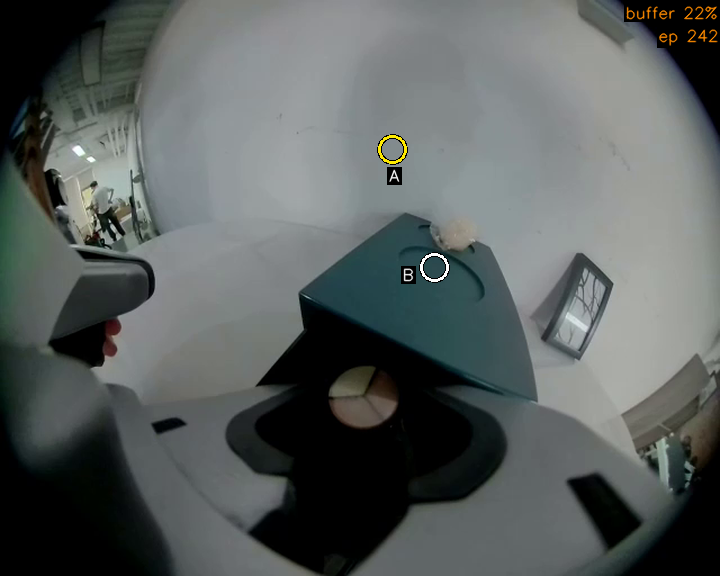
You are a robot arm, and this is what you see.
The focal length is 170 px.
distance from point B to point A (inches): 8
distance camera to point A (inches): 8
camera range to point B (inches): 5
